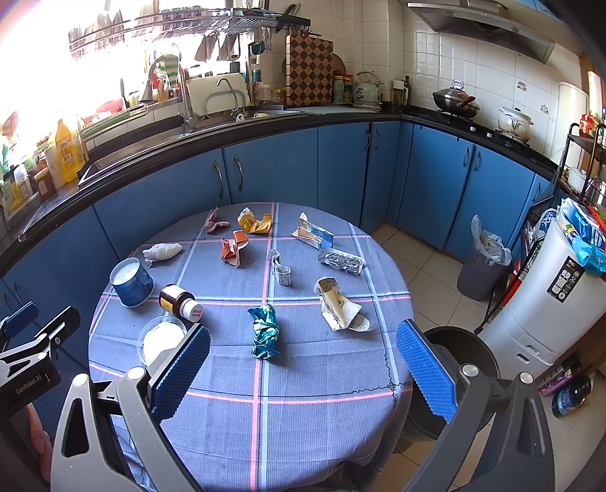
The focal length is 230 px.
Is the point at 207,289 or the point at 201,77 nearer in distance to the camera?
the point at 207,289

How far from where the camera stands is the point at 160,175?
1.541 ft

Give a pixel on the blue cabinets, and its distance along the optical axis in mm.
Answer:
(264, 170), 692 mm

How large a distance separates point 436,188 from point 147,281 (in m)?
1.412

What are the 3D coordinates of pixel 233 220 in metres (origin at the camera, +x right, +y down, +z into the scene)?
(-0.160, -0.084, 0.520)

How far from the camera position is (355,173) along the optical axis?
1047 millimetres

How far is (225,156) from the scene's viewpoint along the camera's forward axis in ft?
1.886

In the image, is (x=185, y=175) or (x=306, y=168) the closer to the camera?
(x=185, y=175)

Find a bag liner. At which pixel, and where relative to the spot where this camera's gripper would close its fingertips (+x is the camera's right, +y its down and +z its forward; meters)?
[481, 260], offset (0.890, -0.016, 0.781)

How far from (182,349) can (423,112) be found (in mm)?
1952

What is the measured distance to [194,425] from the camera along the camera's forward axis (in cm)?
20.1

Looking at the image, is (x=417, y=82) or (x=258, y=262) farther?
(x=417, y=82)

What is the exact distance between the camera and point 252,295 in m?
0.359

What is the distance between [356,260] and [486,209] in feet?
3.749

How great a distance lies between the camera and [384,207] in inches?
57.55

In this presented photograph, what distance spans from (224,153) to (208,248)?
0.294m

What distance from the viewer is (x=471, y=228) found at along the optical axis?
945 millimetres

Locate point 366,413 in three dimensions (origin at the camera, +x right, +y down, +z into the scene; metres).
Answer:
(0.073, 0.181, 0.217)

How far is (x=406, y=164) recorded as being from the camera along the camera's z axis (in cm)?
123.9
